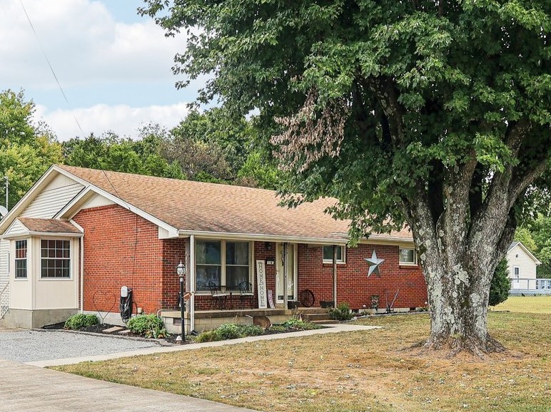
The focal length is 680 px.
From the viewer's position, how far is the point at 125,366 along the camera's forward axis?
39.9 feet

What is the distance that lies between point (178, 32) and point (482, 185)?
6786 mm

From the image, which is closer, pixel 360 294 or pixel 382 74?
pixel 382 74

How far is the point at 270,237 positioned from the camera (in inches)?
776

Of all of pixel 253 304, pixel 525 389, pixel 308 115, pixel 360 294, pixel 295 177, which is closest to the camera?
pixel 525 389

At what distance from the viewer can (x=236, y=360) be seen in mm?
12803

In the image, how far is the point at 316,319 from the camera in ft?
70.9

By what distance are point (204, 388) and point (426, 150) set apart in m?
5.22

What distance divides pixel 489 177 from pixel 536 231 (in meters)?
6.29

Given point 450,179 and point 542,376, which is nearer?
point 542,376

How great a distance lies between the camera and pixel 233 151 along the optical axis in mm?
14681

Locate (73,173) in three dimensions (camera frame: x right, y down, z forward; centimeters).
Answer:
(-635, -102, 2160)

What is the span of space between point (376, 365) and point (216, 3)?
739 cm

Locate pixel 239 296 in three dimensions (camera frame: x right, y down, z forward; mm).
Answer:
(-1048, 2628, 19818)

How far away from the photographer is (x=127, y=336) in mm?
17616

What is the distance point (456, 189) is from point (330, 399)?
5164mm

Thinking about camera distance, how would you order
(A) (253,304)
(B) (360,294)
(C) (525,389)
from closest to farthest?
(C) (525,389)
(A) (253,304)
(B) (360,294)

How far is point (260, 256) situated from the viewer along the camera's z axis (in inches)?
808

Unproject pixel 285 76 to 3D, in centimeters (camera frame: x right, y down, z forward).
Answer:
(19, -242, 1284)

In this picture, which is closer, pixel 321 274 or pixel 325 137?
pixel 325 137

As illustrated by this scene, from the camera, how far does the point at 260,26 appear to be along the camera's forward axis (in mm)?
11390

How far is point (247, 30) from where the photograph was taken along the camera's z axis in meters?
11.9

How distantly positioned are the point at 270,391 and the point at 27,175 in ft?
109
